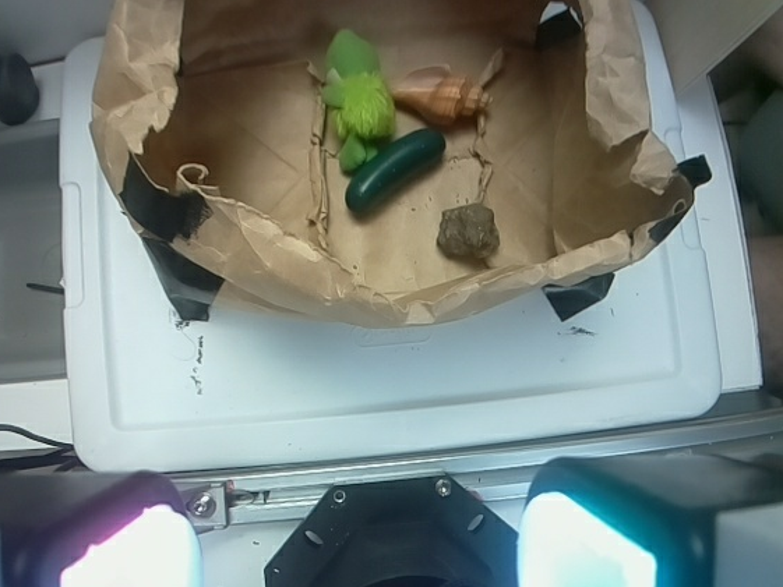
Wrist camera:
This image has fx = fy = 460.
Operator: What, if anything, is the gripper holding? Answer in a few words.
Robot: Nothing at all
Operator: How wide is the pickle seen at x=392, y=169, so I know how far to open the claw? In mm, please.
Robot: around 23 mm
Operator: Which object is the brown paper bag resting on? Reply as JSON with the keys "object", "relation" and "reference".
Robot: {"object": "brown paper bag", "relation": "on", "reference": "white plastic lid"}
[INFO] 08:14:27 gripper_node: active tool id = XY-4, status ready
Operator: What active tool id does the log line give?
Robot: The active tool id is XY-4.
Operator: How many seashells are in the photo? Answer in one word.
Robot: One
Operator: Sanity check: how long is the pickle seen at x=392, y=169 really? In mm, please.
Robot: around 73 mm
Operator: Distance between the bag seen at x=265, y=255 and the pickle seen at x=392, y=169 please
In mm, please.
Robot: around 145 mm
Operator: Is the pickle seen at x=392, y=169 or is the bag seen at x=265, y=255 the farther one from the camera?
Robot: the pickle
